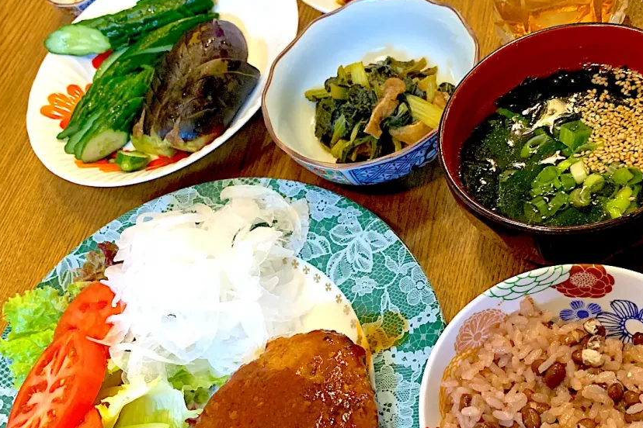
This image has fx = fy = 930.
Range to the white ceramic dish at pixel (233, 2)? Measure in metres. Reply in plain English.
Relative to the camera, the white ceramic dish at pixel (233, 2) sits at a depth of 0.587 metres.
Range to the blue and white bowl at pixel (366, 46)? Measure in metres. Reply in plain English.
Relative to the camera, the blue and white bowl at pixel (366, 46) sits at a depth of 0.521 metres.
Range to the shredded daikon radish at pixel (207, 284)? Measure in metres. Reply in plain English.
Relative to the camera, the shredded daikon radish at pixel (207, 284) sits at a depth of 0.476 metres.
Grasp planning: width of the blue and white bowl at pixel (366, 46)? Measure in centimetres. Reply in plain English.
The blue and white bowl at pixel (366, 46) has a width of 11.9 centimetres.
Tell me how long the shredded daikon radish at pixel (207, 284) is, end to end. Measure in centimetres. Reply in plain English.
From one end to the other, the shredded daikon radish at pixel (207, 284) is roughly 12.3 centimetres.
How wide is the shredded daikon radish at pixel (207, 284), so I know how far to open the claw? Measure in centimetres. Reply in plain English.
A grasp on the shredded daikon radish at pixel (207, 284) requires a jaw opening of about 8.7 centimetres.
